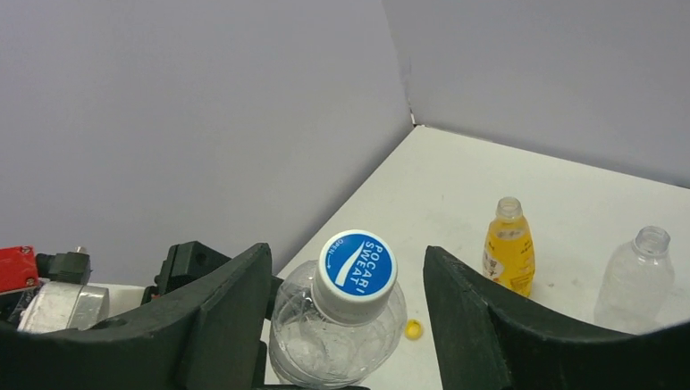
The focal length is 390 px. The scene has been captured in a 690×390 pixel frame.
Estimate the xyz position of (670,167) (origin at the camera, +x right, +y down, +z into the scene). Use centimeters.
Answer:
(55.9, -4.8, 64.5)

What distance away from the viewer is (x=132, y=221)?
0.569m

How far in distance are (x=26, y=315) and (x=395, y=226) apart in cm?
67.5

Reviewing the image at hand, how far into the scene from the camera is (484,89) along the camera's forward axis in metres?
0.791

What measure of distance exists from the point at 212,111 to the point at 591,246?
649mm

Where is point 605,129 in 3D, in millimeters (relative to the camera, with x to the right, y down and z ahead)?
(465, -117, 677)

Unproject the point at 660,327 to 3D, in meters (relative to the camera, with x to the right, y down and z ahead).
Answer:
(0.431, 0.180, 0.510)

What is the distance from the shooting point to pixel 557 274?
2.004ft

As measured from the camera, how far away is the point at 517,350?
0.065 meters

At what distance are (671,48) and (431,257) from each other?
2.049ft

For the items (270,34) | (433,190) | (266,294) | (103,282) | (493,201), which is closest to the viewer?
(266,294)

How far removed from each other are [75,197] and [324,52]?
47.1cm

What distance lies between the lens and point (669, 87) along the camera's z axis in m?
0.562

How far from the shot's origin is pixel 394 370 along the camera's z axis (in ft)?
1.934

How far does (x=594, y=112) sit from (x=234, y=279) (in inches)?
29.61

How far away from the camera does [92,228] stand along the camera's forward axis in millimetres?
532

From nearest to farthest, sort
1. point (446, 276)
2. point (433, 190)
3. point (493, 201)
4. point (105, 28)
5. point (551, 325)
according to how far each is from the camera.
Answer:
1. point (551, 325)
2. point (446, 276)
3. point (105, 28)
4. point (493, 201)
5. point (433, 190)

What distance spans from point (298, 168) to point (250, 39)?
0.254 metres

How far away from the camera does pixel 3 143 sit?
0.441 meters

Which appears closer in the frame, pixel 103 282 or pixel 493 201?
pixel 103 282

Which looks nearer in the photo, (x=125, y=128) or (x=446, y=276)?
(x=446, y=276)

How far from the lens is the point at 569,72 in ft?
2.128

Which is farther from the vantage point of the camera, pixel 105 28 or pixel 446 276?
pixel 105 28
